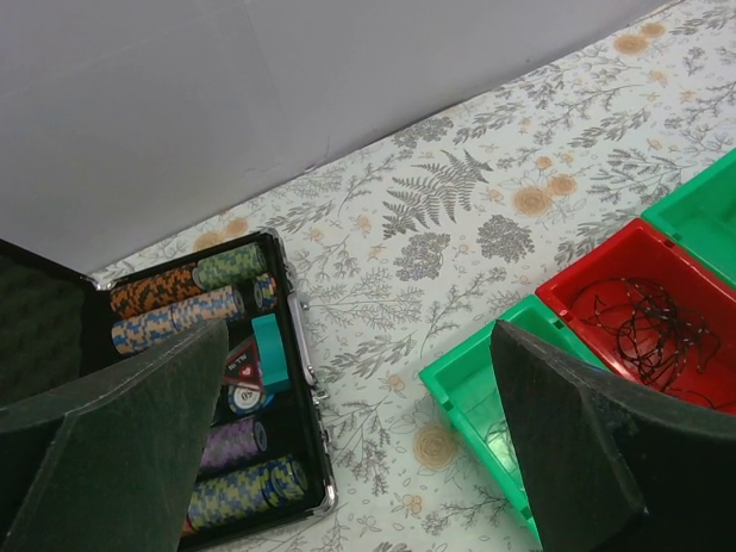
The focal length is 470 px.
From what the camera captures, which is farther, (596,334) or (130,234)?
(130,234)

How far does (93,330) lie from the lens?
1.612ft

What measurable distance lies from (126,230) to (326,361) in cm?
29.7

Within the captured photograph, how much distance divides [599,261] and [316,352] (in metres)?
0.281

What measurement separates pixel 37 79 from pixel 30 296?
20.3 centimetres

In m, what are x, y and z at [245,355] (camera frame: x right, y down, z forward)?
(-0.124, 0.081, 0.474)

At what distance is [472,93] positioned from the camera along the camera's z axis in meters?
0.621

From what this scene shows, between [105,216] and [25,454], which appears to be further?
[105,216]

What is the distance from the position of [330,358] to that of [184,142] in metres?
0.275

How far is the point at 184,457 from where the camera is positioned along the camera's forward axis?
0.113 metres

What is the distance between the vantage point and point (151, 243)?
1.933ft

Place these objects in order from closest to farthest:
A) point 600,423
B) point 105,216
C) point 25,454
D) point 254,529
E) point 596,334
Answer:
1. point 25,454
2. point 600,423
3. point 254,529
4. point 596,334
5. point 105,216

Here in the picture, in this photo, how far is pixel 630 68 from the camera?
0.597m

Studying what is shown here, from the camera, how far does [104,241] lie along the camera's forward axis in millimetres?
555

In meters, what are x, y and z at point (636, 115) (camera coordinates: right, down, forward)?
(0.324, -0.194, 0.561)

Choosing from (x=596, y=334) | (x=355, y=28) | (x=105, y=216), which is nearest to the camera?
(x=596, y=334)

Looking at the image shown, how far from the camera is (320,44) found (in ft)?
1.543

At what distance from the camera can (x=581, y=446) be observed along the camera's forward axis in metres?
0.089

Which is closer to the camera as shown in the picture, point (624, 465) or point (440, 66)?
point (624, 465)

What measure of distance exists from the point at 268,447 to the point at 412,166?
0.362 m

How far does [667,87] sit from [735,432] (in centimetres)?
65.3

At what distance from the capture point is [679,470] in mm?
62

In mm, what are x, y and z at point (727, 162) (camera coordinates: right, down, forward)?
(323, -102, 419)
